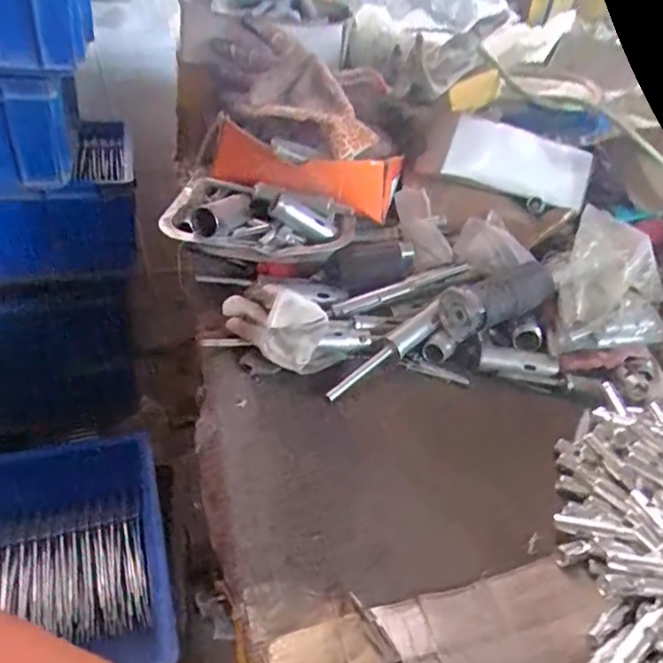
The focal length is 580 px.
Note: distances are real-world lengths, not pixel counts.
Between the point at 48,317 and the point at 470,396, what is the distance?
2.186 feet

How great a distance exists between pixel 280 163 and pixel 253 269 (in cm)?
10.9

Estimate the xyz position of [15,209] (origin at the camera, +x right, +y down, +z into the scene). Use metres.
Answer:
(-0.438, -0.169, 0.807)

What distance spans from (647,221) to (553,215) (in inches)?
4.96

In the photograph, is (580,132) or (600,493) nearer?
(600,493)

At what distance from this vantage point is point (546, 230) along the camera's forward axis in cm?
61.3

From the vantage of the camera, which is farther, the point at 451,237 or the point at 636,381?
the point at 451,237

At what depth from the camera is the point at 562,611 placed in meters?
0.34

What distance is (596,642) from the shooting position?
31.7 cm

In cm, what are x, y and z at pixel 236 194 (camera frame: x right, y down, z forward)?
(-9.7, -13.9, 59.0)

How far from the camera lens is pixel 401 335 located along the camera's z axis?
505 mm

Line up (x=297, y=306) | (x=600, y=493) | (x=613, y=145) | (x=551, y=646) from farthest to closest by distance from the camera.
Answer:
1. (x=613, y=145)
2. (x=297, y=306)
3. (x=600, y=493)
4. (x=551, y=646)

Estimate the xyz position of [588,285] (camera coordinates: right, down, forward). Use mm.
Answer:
(242, -43, 549)

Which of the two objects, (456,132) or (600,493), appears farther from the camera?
(456,132)

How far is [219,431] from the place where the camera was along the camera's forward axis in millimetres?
419

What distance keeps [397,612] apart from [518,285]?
0.32 metres

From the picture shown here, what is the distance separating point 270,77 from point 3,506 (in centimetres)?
55.2

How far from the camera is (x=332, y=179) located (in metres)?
0.61

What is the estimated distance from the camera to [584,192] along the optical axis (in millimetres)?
656

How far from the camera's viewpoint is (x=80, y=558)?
0.68 meters

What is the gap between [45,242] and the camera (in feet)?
2.84

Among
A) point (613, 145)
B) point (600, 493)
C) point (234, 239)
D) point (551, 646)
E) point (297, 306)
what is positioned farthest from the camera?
point (613, 145)

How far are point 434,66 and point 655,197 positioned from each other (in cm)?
28.0
